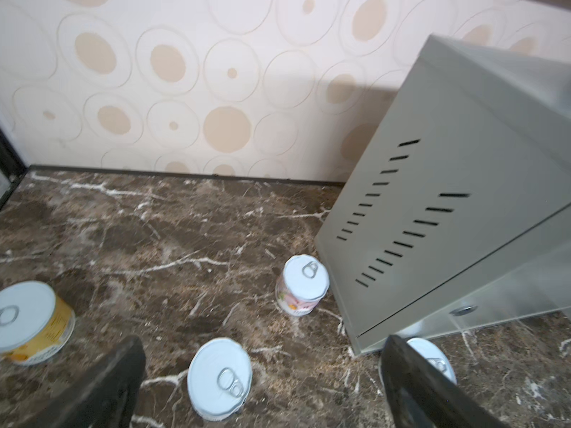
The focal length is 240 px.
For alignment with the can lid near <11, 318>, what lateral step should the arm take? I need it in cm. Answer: 28.8 to the left
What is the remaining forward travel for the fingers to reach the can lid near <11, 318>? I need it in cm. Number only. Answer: 13.9
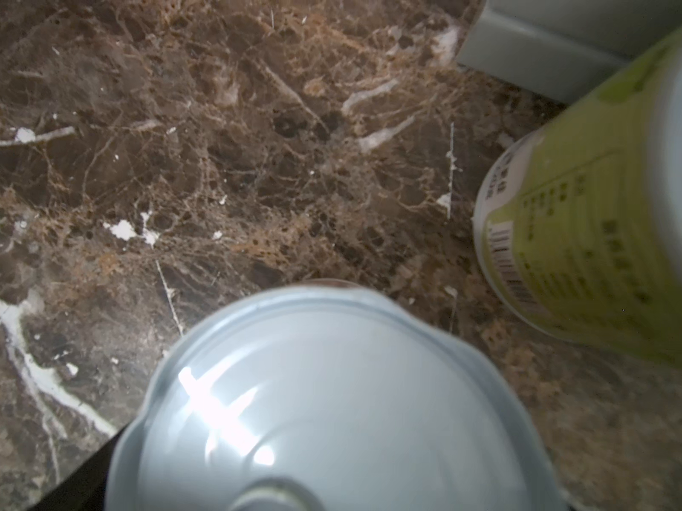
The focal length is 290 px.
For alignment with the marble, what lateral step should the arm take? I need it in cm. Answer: 2.9 to the left
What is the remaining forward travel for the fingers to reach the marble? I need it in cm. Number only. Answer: 6.0
